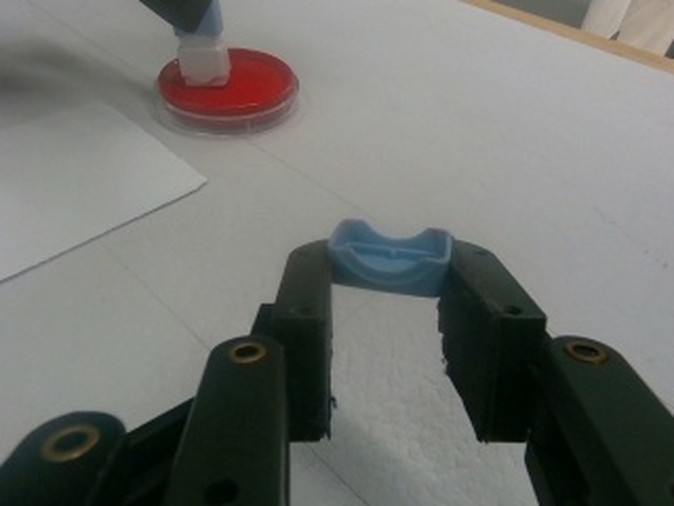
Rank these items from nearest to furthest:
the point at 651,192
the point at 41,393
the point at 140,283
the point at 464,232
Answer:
the point at 41,393
the point at 140,283
the point at 464,232
the point at 651,192

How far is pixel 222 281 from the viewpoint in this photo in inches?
6.90

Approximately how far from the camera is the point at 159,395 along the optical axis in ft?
0.467

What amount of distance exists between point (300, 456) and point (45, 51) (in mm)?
309

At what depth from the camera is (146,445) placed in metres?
0.063

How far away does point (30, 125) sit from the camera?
0.239 meters

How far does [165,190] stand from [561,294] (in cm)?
17.6

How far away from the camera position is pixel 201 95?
244 mm

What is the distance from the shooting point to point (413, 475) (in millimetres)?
130

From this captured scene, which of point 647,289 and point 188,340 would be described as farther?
point 647,289

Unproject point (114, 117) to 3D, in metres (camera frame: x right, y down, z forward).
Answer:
(-0.120, -0.074, 0.249)

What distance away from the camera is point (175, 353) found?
0.501ft

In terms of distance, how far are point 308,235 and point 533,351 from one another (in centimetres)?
13.5

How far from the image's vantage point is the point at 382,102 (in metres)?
0.281

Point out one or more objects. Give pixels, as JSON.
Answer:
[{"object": "light-blue cap", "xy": [388, 258]}]

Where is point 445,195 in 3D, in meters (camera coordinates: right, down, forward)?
(0.053, -0.028, 0.221)

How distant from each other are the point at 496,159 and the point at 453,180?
3.5cm

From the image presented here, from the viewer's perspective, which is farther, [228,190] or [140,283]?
[228,190]
